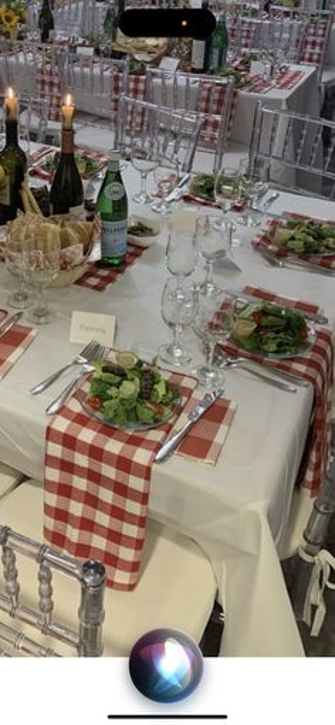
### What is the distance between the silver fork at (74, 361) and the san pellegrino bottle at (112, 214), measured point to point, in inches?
about 18in

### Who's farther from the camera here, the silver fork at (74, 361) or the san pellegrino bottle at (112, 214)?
the san pellegrino bottle

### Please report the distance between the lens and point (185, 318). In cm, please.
about 209cm

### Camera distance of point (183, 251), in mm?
about 2257mm

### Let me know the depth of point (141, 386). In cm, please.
about 193cm

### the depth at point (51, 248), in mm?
about 2181mm

